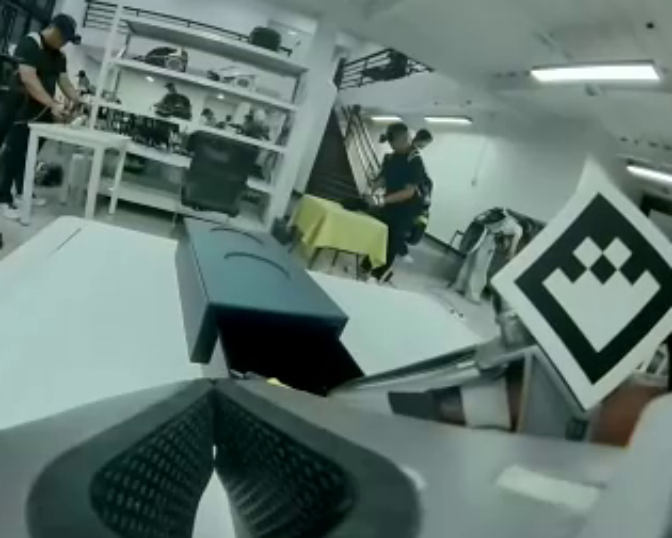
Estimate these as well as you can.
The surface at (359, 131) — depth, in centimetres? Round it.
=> Looks like 632 centimetres.
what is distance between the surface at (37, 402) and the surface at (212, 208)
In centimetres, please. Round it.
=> Roughly 242 centimetres in a straight line.
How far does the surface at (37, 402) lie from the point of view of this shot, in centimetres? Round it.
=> Estimated at 16 centimetres.
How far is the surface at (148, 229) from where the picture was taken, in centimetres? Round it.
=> 246 centimetres.
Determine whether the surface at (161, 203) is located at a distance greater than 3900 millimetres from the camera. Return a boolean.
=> False
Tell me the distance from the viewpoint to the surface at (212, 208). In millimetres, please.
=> About 2380 millimetres from the camera.
